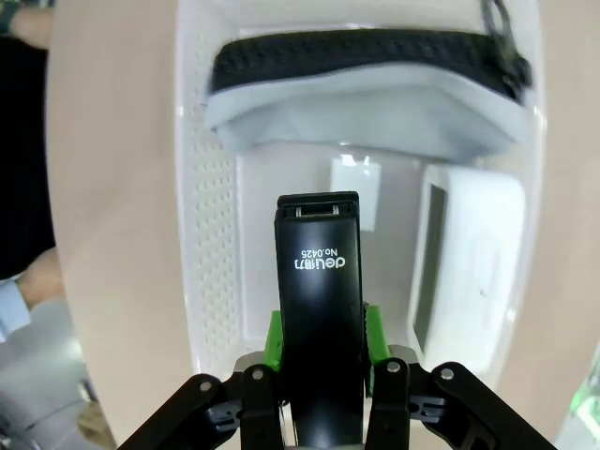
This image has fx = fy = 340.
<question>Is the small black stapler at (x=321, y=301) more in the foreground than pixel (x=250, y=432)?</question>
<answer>Nope</answer>
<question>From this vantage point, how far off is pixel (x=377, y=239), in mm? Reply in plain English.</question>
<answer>Pixel (x=377, y=239) has a depth from the camera of 258 millimetres.</answer>
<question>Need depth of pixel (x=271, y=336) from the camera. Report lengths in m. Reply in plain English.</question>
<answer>Pixel (x=271, y=336) lies at roughly 0.129 metres from the camera.</answer>
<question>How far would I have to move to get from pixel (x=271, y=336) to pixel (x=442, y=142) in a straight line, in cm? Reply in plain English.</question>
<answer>Measured point to point, pixel (x=271, y=336) and pixel (x=442, y=142) are 15.3 centimetres apart.</answer>
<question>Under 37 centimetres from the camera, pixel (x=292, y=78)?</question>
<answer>Yep</answer>
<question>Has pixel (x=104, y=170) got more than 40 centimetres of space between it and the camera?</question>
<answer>Nope</answer>
